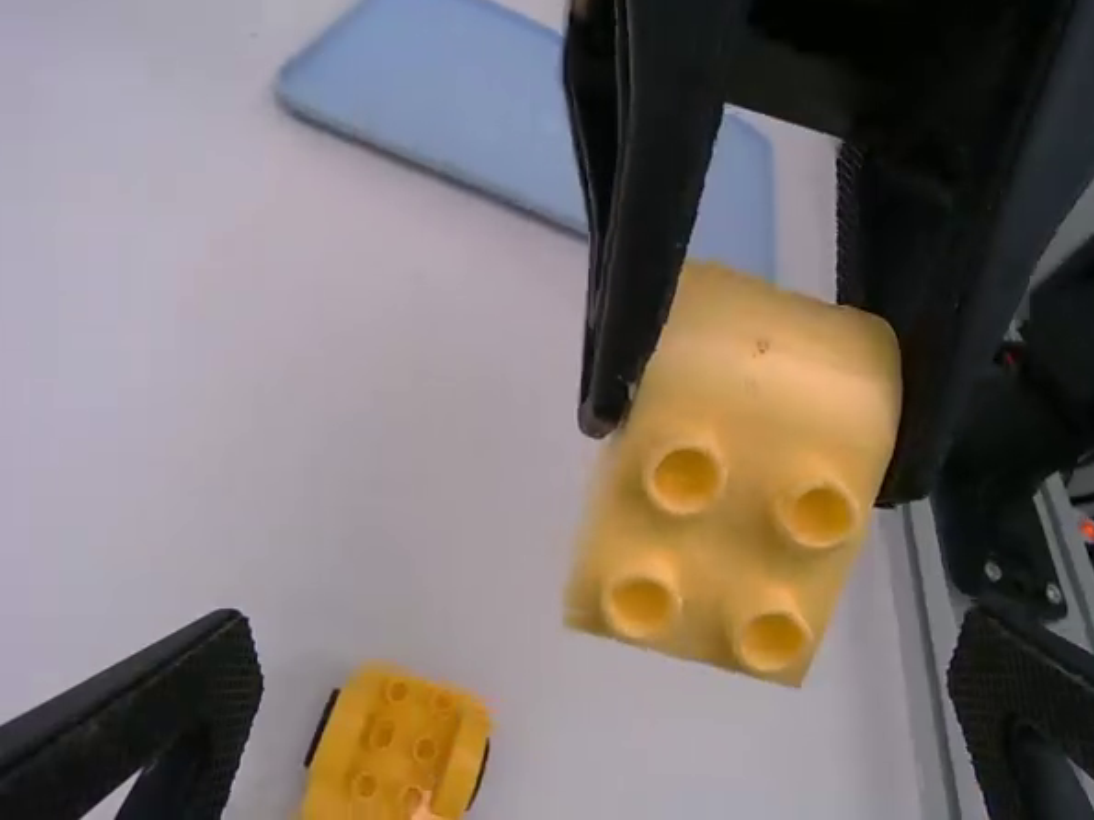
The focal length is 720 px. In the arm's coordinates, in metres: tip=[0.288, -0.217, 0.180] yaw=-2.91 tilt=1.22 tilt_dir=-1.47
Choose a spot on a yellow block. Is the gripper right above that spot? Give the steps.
Yellow block: at (745, 471)
Going straight down, the gripper lands at: (607, 646)
Offset right in the image ≈ 0.006 m
Offset up in the image ≈ 0.009 m
Image right, in the arm's axes = (cos(yaw), sin(yaw)) = (cos(-2.91), sin(-2.91)) = (-0.973, -0.230)
Image up, in the arm's axes = (-sin(yaw), cos(yaw)) = (0.230, -0.973)
Move = offset right × image right + offset up × image up = 0.006 × (-0.973, -0.230) + 0.009 × (0.230, -0.973) = (-0.004, -0.010) m
New position = tip + move = (0.288, -0.217) + (-0.004, -0.010) = (0.284, -0.227) m
Length of the move = √((-0.004)² + (-0.010)²) = 0.011 m
Lined up (within 0.02 m)? 0.011 < 0.02, so yes
